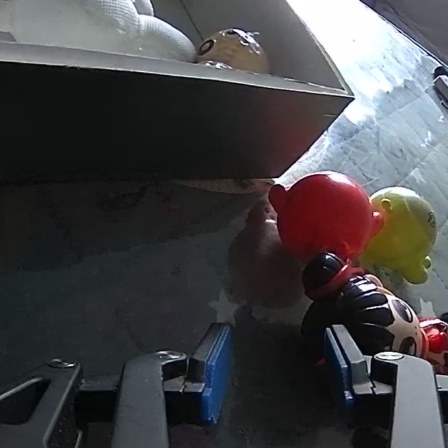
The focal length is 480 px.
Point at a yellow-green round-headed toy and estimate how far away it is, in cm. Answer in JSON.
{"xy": [403, 244], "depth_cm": 26.6}
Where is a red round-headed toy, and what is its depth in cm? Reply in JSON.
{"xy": [324, 214], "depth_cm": 22.0}
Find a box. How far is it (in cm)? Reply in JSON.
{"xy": [168, 129], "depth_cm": 18.4}
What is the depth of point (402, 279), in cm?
30.6
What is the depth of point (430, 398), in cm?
8.3
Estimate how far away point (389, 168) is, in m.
0.385
